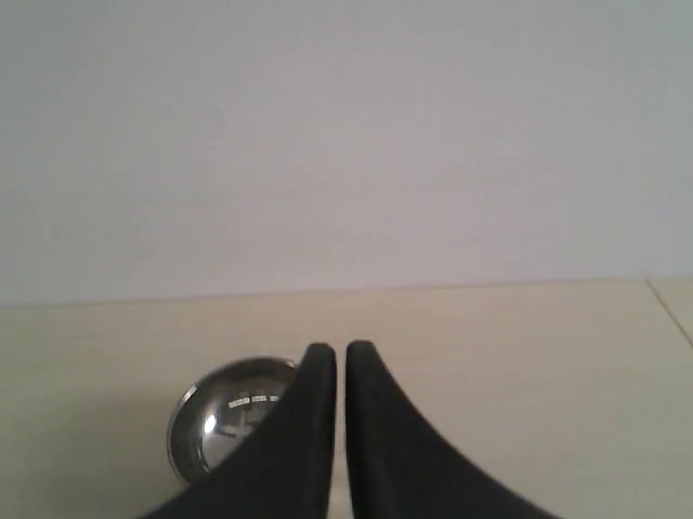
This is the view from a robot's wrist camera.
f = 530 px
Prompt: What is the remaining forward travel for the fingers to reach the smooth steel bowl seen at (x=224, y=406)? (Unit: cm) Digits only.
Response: 30.6

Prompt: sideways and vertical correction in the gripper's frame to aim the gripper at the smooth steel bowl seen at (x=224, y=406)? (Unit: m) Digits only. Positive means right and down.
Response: -0.106, 0.244

